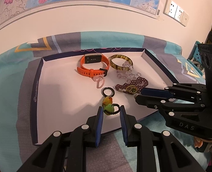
Of the point at (122,83) and the green pendant near (109,108), the one farther from the camera is the point at (122,83).
Of the point at (78,20) and the tray near (35,93), the camera is farther from the point at (78,20).
The nearer to the camera, of the point at (161,29) and the point at (78,129), is the point at (78,129).
